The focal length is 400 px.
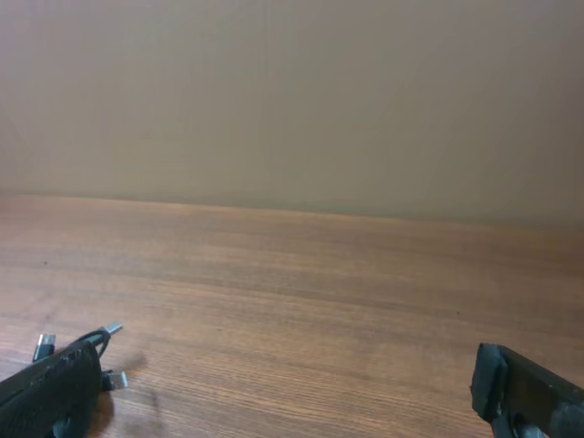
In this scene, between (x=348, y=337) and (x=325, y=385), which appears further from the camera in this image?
(x=348, y=337)

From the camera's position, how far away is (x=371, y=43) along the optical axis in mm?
543

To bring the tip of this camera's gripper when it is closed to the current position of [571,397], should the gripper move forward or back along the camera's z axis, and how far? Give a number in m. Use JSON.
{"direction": "back", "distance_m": 0.028}

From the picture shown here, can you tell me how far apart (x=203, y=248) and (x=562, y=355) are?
16.90 inches

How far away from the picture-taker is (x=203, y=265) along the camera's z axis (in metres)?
0.52

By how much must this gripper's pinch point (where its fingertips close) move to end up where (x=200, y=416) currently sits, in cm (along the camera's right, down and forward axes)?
(-7.2, 12.0, 21.2)

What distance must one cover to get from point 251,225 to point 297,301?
21.0 centimetres

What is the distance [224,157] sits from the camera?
0.67 m

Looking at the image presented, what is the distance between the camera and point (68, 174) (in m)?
0.77

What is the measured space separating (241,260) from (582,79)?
49.7 centimetres

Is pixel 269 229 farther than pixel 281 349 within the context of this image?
Yes

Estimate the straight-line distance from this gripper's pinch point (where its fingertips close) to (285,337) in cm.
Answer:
30.1

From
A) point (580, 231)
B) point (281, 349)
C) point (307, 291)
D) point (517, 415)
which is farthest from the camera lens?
point (580, 231)

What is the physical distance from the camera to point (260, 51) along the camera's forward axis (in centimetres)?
58.4

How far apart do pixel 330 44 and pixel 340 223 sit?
0.858ft

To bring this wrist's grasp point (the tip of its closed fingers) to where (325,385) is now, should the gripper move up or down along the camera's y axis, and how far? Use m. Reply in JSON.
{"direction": "down", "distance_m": 0.105}

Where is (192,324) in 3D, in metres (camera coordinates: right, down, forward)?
(-0.103, 0.109, 0.408)

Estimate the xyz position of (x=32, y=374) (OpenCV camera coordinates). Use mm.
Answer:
(-49, 29, 73)

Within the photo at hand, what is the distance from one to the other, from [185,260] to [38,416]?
466 mm

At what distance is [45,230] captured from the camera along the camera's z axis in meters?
0.64

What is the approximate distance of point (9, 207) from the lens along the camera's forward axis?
0.74 m

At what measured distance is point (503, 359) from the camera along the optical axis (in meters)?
0.09

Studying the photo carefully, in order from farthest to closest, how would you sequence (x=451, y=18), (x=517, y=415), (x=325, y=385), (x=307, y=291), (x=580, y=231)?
1. (x=580, y=231)
2. (x=451, y=18)
3. (x=307, y=291)
4. (x=325, y=385)
5. (x=517, y=415)

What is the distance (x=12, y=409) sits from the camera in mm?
66

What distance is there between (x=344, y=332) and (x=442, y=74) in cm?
37.7

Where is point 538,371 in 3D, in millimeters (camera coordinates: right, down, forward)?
(49, 30, 77)

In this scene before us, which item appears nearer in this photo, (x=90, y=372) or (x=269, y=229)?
(x=90, y=372)
